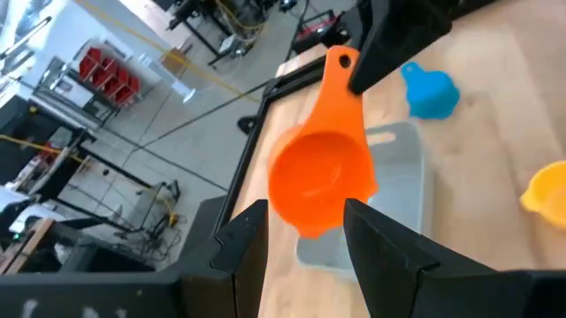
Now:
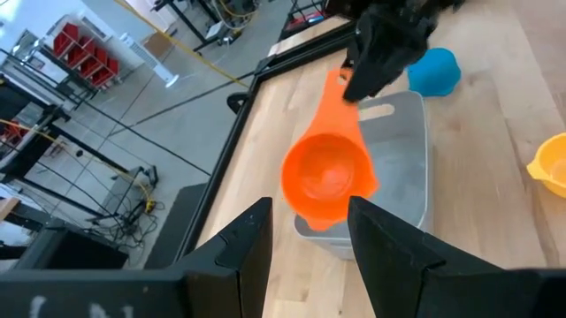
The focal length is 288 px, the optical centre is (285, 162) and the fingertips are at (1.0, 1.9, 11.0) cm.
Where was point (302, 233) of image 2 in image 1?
[306, 262]
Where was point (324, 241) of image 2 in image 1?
[329, 271]
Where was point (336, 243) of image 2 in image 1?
[341, 273]
